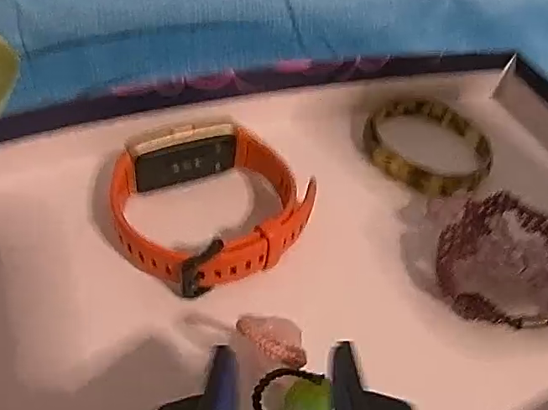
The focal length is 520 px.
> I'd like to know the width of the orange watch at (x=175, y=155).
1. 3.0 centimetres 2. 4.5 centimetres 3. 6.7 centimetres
3
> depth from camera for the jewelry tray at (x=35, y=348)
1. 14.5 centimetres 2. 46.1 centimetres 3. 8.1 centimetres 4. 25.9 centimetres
1
